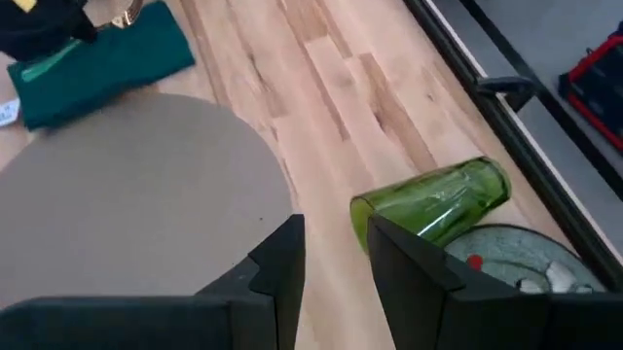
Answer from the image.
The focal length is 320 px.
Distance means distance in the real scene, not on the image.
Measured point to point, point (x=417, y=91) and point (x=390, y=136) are 8.5 centimetres apart.
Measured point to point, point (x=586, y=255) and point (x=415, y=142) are 23.0 centimetres apart.
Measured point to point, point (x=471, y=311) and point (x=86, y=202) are 44.8 centimetres apart.
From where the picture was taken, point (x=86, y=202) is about 38.3 centimetres away.
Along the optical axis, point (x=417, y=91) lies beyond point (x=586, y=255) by 9.2 centimetres.
